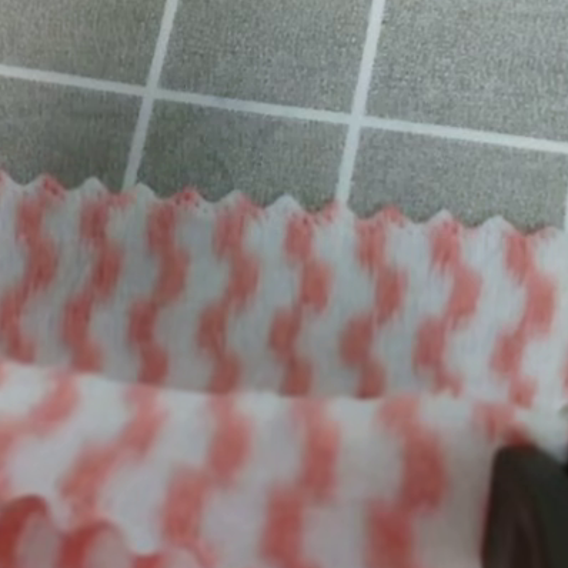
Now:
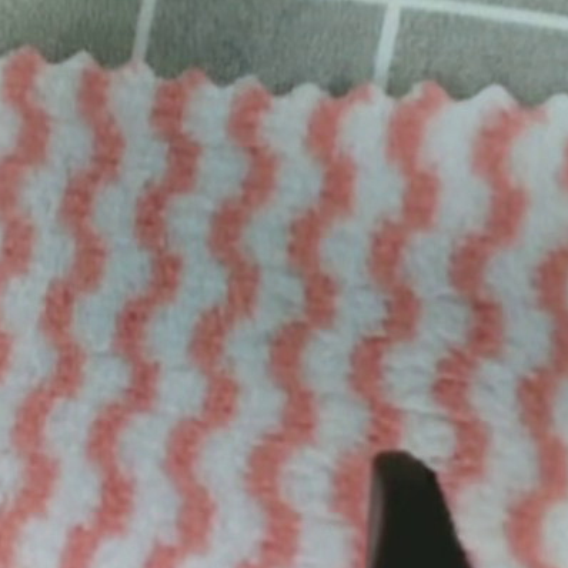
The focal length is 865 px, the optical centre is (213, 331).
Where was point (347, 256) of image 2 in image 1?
[317, 339]
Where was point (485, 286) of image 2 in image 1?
[441, 366]
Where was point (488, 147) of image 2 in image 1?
[440, 245]
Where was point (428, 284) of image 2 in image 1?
[390, 365]
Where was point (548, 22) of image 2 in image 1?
[489, 139]
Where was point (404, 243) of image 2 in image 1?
[368, 328]
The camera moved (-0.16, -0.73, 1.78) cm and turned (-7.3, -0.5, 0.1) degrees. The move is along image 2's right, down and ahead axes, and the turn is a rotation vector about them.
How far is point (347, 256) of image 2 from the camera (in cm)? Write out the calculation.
Same point in image 1: (317, 339)
Lens distortion: small
Without the rotation = (317, 339) rotated by (7.3, 0.5, -0.1) degrees = (325, 228)
Parallax in y = 228 - 256 = -28 px
Pixels from centre = 228 - 331 = -103 px
Depth = (focal length * move down - pixels from centre * move ahead) / parallax = (865 * (-0.73) - (-103) * 1.78) / (-28) = (-631.45 - (-183.34)) / (-28) = -448.11 / (-28) = 16.0 cm
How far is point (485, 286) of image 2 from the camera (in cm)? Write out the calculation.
Same point in image 1: (441, 366)
Lens distortion: small
Without the rotation = (441, 366) rotated by (7.3, 0.5, -0.1) degrees = (450, 255)
Parallax in x = 450 - 485 = -35 px
Pixels from centre = 450 - 213 = 237 px
Depth = (focal length * move right - pixels from centre * move ahead) / parallax = (865 * (-0.16) - 237 * 1.78) / (-35) = (-138.4 - 421.86) / (-35) = -560.26 / (-35) = 16.0 cm
